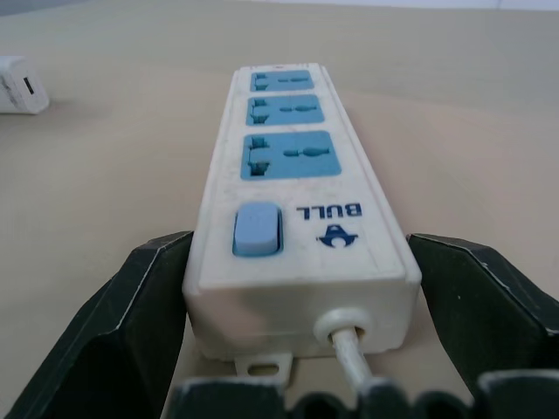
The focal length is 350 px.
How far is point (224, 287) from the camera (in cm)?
7.5
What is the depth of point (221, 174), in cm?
11.2
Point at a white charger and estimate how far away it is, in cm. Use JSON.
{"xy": [19, 85], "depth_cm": 21.9}
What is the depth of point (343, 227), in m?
0.088
